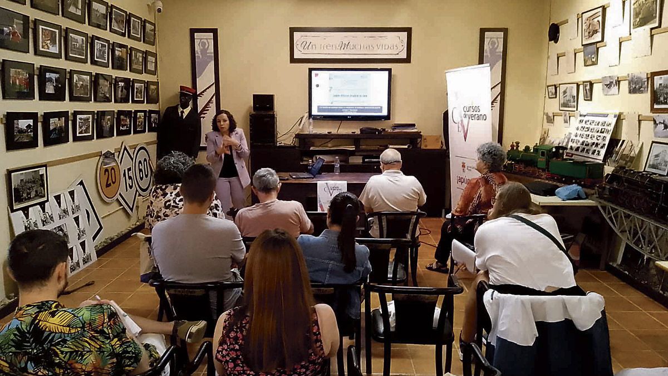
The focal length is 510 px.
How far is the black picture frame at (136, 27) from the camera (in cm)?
618.0
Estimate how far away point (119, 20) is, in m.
5.672
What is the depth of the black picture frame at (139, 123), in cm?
629.3
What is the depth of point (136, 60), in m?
6.230
